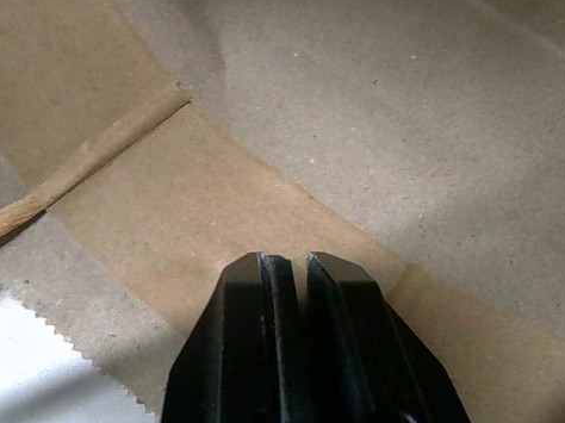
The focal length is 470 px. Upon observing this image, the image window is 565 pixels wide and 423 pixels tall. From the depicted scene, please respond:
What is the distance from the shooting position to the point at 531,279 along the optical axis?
10.9 cm

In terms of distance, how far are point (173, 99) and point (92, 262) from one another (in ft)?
0.15

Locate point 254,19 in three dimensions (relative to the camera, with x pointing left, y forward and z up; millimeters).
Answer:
(8, 132, 53)

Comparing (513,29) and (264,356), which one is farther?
(513,29)

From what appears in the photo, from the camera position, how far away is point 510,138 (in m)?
0.13

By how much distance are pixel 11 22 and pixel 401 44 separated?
10.5 centimetres

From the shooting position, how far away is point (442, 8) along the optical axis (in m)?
0.14

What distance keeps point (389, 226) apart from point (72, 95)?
0.08 m

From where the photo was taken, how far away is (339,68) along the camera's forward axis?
5.16 inches

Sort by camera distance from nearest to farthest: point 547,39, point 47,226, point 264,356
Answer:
1. point 264,356
2. point 47,226
3. point 547,39

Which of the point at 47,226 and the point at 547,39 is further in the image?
the point at 547,39

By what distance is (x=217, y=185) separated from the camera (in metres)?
0.11

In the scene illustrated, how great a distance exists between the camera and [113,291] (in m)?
0.10

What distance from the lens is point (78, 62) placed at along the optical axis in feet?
0.39

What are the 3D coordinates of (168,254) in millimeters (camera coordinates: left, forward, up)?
(25, 102, -10)

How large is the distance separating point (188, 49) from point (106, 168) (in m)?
0.04

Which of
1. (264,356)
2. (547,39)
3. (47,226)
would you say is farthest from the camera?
(547,39)

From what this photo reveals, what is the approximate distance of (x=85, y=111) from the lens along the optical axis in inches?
4.42

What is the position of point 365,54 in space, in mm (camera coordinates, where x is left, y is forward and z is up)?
(-23, 134, 44)

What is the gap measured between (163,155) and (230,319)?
0.06m

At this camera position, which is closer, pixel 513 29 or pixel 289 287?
pixel 289 287

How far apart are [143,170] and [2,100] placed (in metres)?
0.04

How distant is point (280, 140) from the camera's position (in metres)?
0.12
